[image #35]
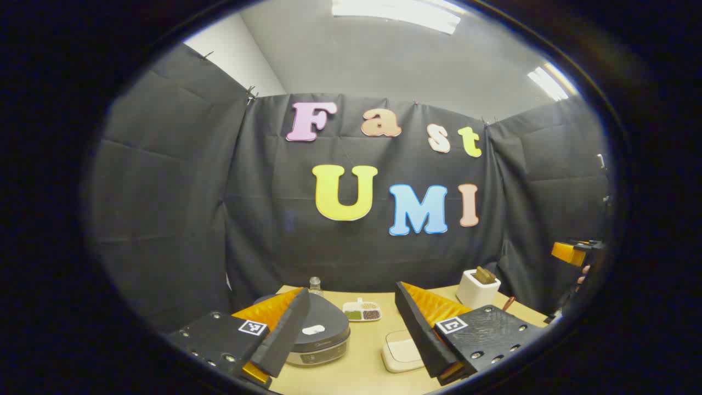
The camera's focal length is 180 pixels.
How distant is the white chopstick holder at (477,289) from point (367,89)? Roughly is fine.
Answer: 3455 mm
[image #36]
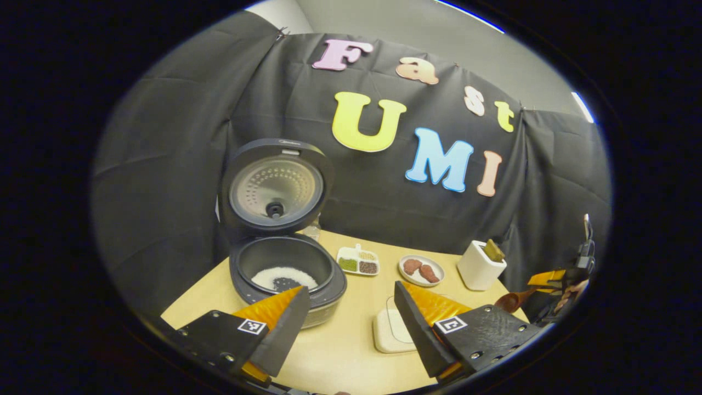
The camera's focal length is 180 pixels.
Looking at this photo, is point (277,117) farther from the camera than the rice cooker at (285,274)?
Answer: yes
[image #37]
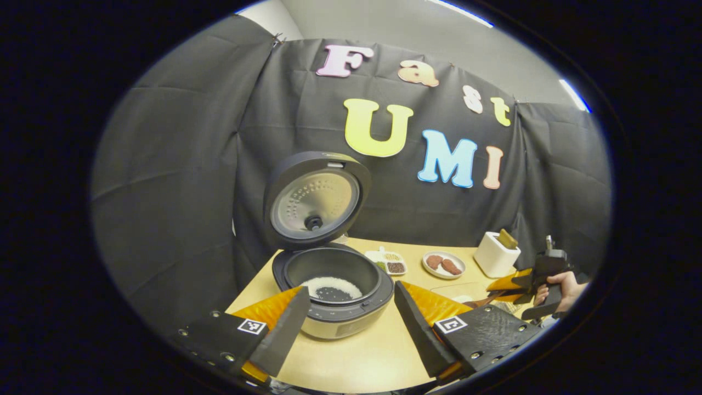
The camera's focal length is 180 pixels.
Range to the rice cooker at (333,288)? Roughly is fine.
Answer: 419 mm
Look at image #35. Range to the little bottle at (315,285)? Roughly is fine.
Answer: 594 mm
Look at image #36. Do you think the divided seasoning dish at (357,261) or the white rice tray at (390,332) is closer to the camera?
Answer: the white rice tray
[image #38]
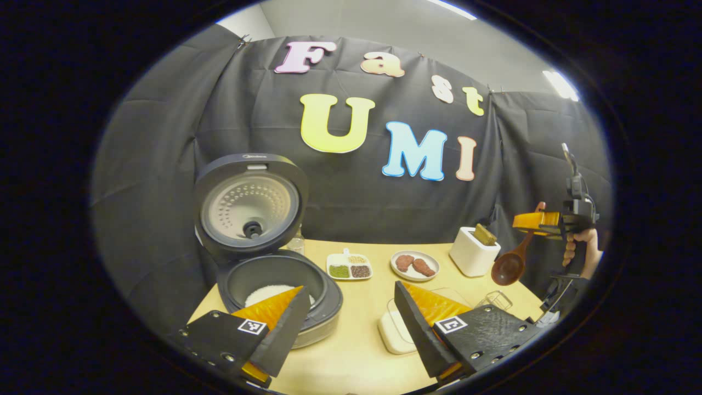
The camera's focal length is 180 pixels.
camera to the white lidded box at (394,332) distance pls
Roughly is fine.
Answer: 278 mm
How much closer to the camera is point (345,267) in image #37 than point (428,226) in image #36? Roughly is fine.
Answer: 462 mm
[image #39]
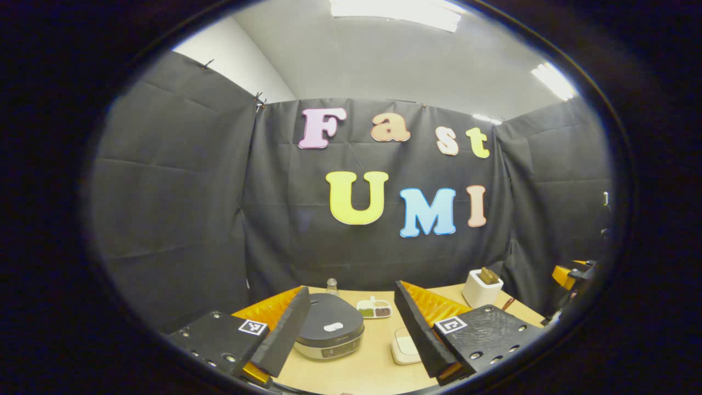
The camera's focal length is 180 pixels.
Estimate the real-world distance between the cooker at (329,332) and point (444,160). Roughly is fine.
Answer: 1153 mm
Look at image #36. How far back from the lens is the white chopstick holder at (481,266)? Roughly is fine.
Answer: 519 mm
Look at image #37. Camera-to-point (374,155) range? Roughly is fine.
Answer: 809 mm
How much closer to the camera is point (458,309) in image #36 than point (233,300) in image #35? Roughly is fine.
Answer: 672 mm
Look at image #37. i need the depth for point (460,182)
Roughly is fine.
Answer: 858 mm
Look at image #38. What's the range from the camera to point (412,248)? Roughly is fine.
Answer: 828 mm
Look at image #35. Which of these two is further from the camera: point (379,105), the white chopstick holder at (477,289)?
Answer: point (379,105)
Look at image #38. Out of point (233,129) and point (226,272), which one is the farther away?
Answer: point (233,129)
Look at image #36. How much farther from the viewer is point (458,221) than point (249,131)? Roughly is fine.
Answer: 202 mm
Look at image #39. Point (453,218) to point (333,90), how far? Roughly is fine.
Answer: 3329 mm
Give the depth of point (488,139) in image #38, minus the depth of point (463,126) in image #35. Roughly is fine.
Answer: -158 mm
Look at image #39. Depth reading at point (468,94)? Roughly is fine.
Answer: 1911 mm
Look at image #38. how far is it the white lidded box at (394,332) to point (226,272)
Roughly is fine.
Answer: 402 mm
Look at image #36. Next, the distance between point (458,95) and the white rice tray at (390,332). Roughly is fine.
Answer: 1206 mm
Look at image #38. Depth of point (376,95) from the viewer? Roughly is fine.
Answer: 706 mm
